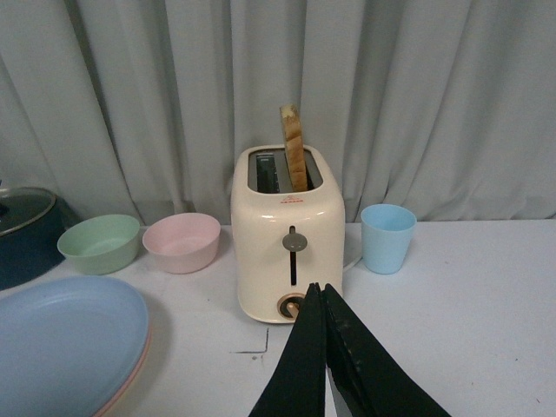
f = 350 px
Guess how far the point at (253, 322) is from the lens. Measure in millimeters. 436 millimeters
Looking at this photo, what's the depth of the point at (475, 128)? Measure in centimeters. 53.0 centimeters
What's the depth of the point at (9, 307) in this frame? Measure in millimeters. 441 millimeters
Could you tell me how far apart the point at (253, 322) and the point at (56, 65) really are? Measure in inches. 17.0 inches
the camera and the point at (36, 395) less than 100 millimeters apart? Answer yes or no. no
